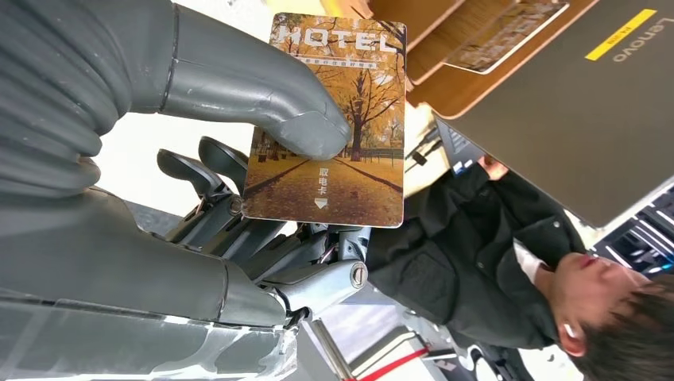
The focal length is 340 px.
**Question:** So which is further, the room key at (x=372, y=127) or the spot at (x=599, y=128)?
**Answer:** the spot at (x=599, y=128)

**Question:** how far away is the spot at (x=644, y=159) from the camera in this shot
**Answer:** roughly 265 mm

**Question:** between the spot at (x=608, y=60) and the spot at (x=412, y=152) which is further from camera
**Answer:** the spot at (x=412, y=152)

